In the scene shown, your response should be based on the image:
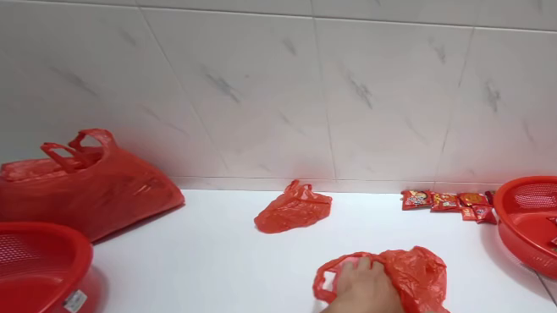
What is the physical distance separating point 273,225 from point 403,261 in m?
0.319

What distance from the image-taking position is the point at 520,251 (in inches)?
14.04

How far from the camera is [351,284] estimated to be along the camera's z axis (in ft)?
0.999

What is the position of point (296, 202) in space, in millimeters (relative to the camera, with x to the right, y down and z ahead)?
(29, 125, 587)

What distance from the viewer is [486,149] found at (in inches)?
20.01

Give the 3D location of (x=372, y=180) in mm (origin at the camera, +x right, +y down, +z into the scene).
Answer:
(216, 70, 645)

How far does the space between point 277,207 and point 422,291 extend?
37.4 cm

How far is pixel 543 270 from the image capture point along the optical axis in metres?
0.304

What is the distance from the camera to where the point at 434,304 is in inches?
10.11

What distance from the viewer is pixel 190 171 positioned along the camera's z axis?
2.550 feet

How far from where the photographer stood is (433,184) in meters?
0.604

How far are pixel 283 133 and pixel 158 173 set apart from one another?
11.25 inches

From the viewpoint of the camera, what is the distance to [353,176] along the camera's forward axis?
651mm

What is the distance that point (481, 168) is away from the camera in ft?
1.764

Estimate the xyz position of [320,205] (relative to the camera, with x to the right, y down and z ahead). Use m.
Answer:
(0.080, 0.139, 0.601)
